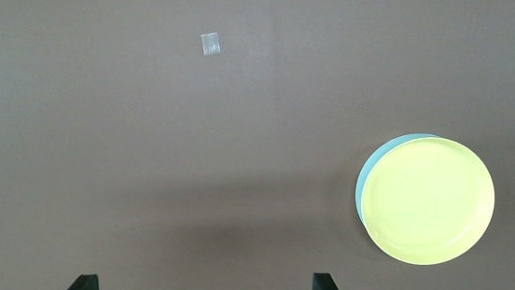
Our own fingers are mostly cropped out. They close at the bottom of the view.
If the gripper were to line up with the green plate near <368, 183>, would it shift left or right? right
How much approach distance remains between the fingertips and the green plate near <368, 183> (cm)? 35.4 centimeters
